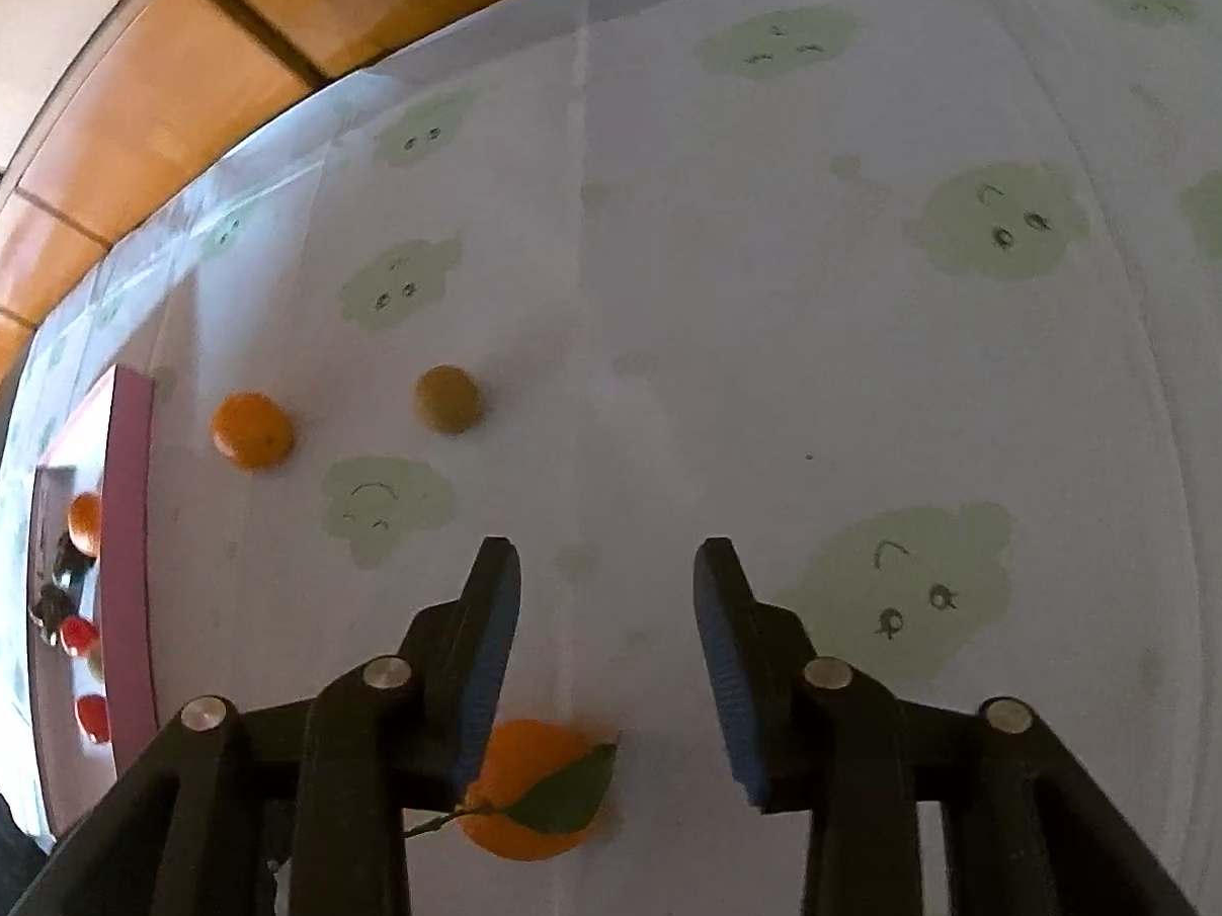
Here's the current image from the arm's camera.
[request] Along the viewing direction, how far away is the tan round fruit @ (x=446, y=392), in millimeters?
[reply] Estimated at 199 mm.
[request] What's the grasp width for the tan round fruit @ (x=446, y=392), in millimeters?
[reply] That'd be about 22 mm.
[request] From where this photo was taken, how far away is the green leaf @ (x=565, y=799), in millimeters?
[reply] The camera is 127 mm from the green leaf @ (x=565, y=799).
